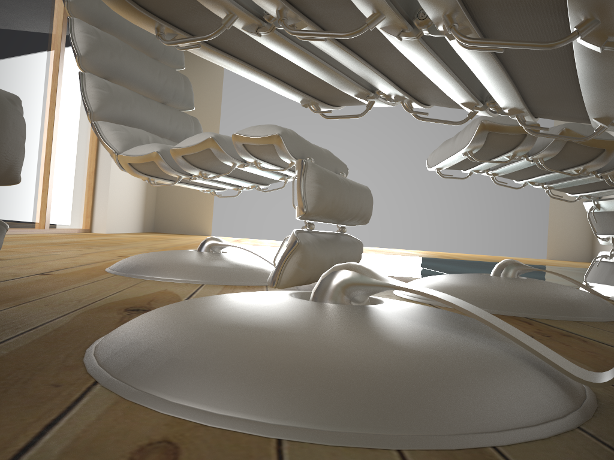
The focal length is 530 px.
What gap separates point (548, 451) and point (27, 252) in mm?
1901

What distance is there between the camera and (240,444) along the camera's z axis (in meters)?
0.35

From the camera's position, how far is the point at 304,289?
131 cm

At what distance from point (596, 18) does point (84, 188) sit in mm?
4692

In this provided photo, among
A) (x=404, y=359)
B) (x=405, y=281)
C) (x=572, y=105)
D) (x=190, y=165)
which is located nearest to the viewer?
(x=404, y=359)

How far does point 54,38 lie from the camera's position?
3.71 m

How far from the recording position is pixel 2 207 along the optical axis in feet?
10.3

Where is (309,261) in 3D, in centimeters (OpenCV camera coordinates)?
(1, 11, 118)

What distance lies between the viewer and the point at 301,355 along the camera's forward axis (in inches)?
17.0

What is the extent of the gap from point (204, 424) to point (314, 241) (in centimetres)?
88

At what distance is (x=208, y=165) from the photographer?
1.33m

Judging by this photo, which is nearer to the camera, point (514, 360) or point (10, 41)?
point (514, 360)

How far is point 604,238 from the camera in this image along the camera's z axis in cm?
151

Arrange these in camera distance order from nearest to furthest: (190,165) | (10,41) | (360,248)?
(190,165) → (360,248) → (10,41)

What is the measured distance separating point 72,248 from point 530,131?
205cm

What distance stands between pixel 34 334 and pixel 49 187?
350 cm

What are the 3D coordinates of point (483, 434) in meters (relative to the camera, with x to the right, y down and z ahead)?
(0.13, 0.16, 0.38)

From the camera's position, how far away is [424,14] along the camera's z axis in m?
0.44

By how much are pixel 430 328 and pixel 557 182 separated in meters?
1.07

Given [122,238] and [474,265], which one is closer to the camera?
[474,265]

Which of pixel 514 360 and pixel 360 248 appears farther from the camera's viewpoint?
pixel 360 248

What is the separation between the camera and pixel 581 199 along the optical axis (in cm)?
735

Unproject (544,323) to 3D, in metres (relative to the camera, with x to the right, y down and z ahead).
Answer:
(0.45, 0.21, 1.02)
